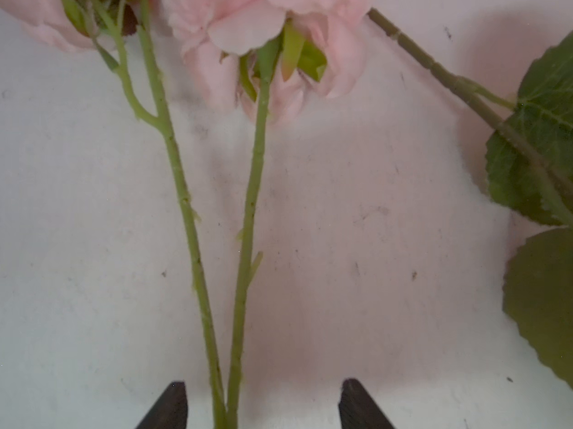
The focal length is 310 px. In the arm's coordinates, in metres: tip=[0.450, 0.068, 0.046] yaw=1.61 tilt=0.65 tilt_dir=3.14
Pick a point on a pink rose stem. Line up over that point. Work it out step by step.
Pink rose stem: at (227, 400)
Going straight down, the gripper lands at: (266, 369)
Gap right in the image ≈ -0.016 m
Gap up in the image ≈ -0.010 m
Image right, in the arm's axes = (cos(yaw), sin(yaw)) = (cos(1.61), sin(1.61)) = (-0.039, 0.999)
Image up, in the arm's axes = (-sin(yaw), cos(yaw)) = (-0.999, -0.039)
Move = gap right × image right + gap up × image up = -0.016 × (-0.039, 0.999) + (-0.010) × (-0.999, -0.039) = (0.011, -0.016) m
Goal = tip + move = (0.450, 0.068) + (0.011, -0.016) = (0.461, 0.052) m
Distance to move = √(0.011² + (-0.016)²) = 0.019 m
Already lined up (within 0.02 m)? 0.019 < 0.02, so yes
